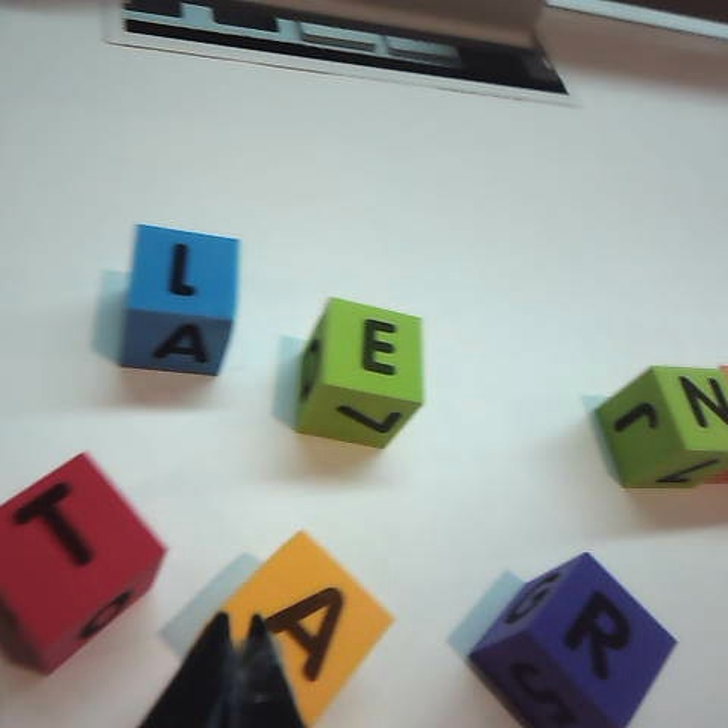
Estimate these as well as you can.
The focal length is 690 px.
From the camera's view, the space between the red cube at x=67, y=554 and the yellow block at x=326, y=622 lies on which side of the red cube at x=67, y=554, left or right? right
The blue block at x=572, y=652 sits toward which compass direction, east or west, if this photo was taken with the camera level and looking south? west
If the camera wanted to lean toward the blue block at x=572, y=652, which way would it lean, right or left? right
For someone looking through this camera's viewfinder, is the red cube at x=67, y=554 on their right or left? left
